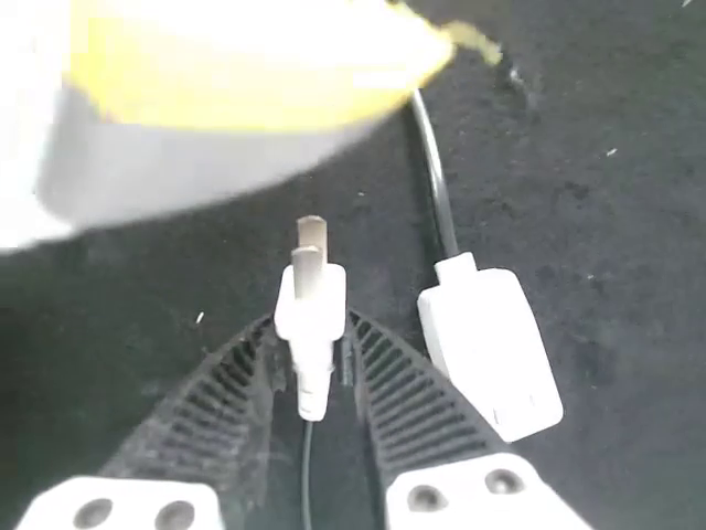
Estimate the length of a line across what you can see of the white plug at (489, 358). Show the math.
Actual size ≈ 5.5 cm
Edge pixels: (454, 257), (518, 438)
Size in the image = sqrt((518 - 454)^2 + (438 - 257)^2) = 192 px
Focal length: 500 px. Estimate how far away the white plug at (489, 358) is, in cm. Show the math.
Distance = focal length * actual size / size in the image = 500 * 5.5 / 192 = 14.3 cm
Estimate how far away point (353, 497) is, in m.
0.154
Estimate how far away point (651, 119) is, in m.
0.177
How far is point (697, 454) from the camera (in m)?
0.176
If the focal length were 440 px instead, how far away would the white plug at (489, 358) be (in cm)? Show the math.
Distance = focal length * actual size / size in the image = 440 * 5.5 / 192 = 12.6 cm
